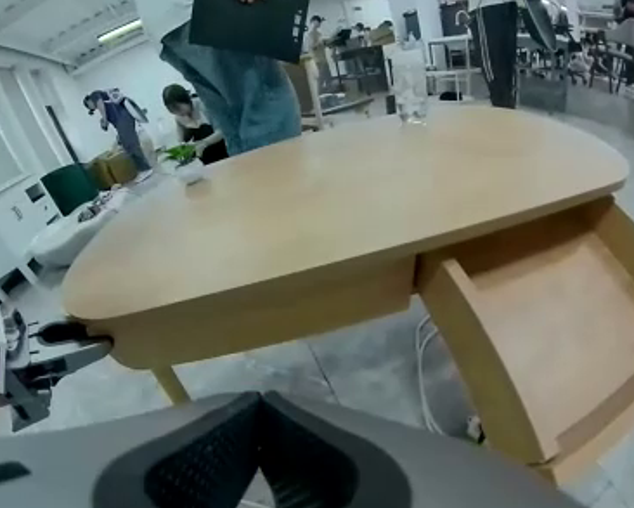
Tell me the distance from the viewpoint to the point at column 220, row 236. ~29 centimetres
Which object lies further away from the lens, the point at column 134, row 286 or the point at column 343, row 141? the point at column 343, row 141
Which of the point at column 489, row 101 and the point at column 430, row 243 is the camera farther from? the point at column 489, row 101
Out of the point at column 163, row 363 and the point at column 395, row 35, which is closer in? the point at column 163, row 363
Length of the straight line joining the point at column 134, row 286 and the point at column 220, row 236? ~12 centimetres
